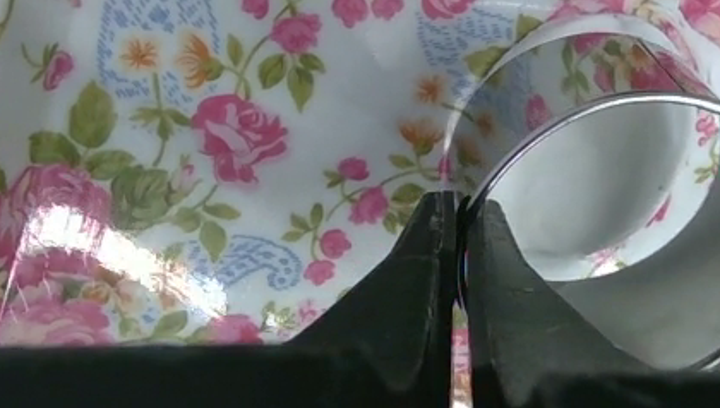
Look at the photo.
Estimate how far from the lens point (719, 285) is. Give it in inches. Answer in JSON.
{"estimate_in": 6.1}

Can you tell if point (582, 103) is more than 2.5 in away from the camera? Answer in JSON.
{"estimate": true}

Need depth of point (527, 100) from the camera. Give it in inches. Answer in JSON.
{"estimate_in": 5.6}

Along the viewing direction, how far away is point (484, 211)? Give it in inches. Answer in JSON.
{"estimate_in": 5.1}

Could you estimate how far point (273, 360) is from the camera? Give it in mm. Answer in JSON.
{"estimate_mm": 35}

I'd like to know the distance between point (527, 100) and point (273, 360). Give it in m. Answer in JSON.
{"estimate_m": 0.116}

